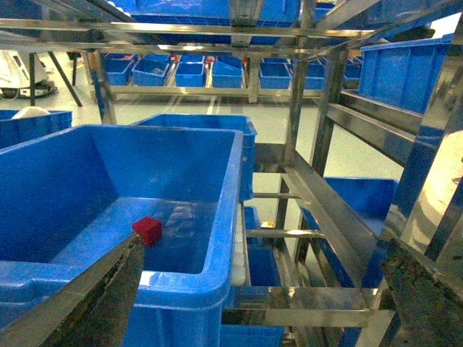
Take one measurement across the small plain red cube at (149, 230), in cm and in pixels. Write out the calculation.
True size ≈ 4.7 cm
Edge pixels: (142, 219), (157, 241)
Size in pixels = √((157 − 142)² + (241 − 219)²) = 27 px
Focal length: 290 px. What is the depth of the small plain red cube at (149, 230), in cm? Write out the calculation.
Distance from the camera = focal length × true size ÷ size in pixels = 290 × 4.7 ÷ 27 = 50.5 cm
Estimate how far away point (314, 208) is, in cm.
73.5
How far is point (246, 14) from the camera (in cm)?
38.3
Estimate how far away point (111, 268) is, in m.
0.078
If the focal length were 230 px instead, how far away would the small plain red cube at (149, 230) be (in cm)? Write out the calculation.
Distance from the camera = focal length × true size ÷ size in pixels = 230 × 4.7 ÷ 27 = 40.0 cm
